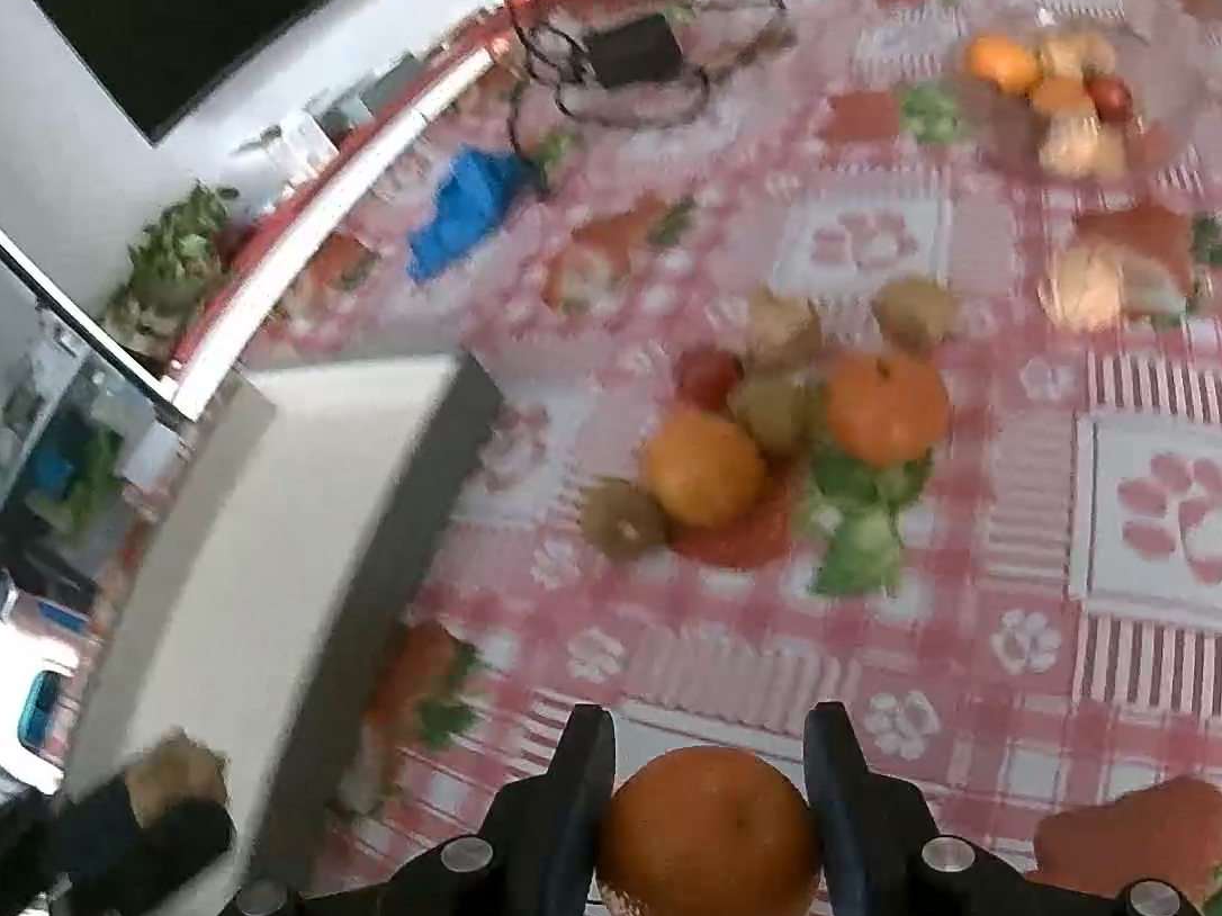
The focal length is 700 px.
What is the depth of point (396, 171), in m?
0.444
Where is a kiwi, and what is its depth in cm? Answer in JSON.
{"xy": [625, 517], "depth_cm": 21.3}
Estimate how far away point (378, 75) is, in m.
1.548
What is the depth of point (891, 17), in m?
0.387
